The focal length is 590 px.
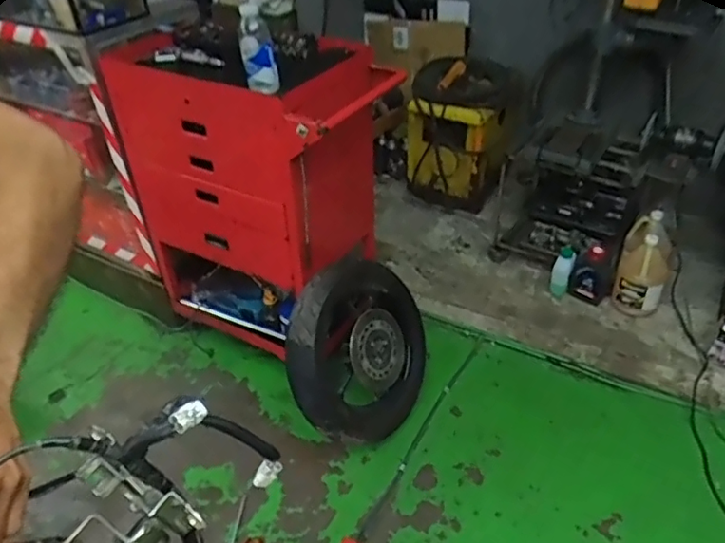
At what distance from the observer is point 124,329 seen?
2028mm

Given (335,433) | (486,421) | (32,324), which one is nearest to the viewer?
(32,324)

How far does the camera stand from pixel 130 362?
1998mm

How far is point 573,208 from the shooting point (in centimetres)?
203.8

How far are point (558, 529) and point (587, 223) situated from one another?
109.3cm

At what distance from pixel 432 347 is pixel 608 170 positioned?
785 mm

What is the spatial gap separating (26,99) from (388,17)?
1246 mm

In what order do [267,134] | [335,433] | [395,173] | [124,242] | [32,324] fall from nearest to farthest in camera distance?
[32,324] → [267,134] → [335,433] → [124,242] → [395,173]

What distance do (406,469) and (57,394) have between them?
44.48 inches

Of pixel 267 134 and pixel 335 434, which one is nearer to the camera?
pixel 267 134

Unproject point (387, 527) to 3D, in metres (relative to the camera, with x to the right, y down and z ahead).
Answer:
(0.064, 0.659, 1.513)

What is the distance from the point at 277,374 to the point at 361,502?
48.7 cm

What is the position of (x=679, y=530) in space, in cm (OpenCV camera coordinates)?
(82.2, 67.1, 152.2)

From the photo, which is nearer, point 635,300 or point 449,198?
point 635,300

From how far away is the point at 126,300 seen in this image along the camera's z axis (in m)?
2.10

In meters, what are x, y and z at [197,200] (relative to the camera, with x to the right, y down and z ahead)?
(-0.443, -0.190, 1.575)

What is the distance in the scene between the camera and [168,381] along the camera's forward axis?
1.81m

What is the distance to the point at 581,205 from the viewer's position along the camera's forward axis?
2038 mm

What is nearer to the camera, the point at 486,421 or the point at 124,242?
the point at 486,421

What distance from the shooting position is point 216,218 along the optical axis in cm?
158.5

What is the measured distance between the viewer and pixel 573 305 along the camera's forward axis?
1957mm

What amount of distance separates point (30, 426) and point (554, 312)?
5.486 ft

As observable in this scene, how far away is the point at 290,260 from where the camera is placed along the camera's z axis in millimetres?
1543
